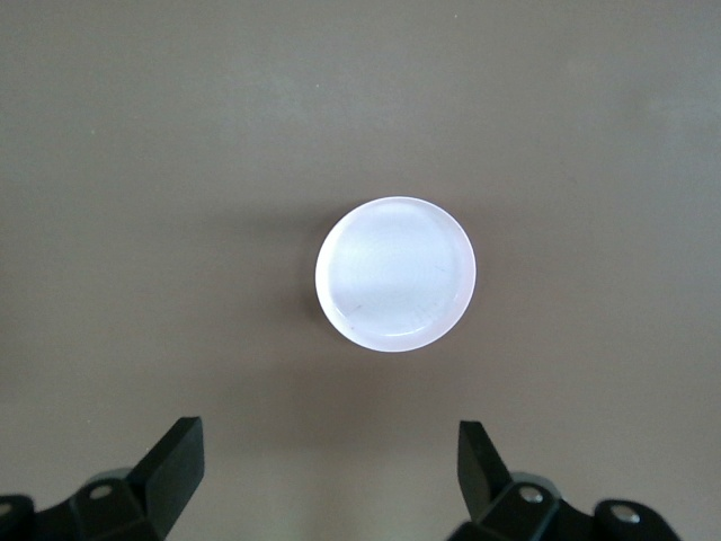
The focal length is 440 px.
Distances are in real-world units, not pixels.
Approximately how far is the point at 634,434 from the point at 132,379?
2.212 feet

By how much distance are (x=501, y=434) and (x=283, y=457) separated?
29.5cm

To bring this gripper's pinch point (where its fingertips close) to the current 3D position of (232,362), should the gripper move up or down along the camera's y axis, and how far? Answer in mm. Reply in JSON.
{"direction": "down", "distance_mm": 50}

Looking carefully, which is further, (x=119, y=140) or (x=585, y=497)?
(x=585, y=497)

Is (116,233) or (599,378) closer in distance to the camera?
(116,233)

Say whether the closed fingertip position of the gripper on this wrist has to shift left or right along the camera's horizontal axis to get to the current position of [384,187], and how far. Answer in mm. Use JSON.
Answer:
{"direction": "right", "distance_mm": 35}

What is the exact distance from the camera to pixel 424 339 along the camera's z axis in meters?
0.529

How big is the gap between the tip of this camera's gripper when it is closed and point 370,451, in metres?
0.455

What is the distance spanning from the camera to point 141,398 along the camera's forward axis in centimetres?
53.8

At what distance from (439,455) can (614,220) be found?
0.376 meters

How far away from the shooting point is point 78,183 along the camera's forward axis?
46.8 cm

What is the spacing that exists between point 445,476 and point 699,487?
1.257 feet

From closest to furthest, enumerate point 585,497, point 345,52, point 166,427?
point 345,52 → point 166,427 → point 585,497

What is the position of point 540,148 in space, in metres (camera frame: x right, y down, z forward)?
(0.201, -0.141, 0.493)

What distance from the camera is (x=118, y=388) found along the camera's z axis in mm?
532

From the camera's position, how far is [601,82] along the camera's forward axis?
1.572 feet

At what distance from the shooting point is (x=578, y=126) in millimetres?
490

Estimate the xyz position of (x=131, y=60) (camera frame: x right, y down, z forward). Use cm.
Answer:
(-23.7, -21.7, 44.1)

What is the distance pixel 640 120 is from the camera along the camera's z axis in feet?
1.617

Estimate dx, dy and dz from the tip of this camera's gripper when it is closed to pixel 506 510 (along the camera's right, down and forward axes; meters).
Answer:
(0.044, -0.005, -0.064)

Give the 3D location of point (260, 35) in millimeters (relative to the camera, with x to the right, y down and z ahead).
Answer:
(-105, -243, 444)

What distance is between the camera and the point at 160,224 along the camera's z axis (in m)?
0.485

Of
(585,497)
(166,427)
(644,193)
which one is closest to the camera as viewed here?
(644,193)

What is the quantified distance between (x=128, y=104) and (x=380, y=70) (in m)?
0.265

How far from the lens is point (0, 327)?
0.502 meters

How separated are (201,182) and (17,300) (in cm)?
25.6

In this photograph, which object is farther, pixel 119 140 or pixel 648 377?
pixel 648 377
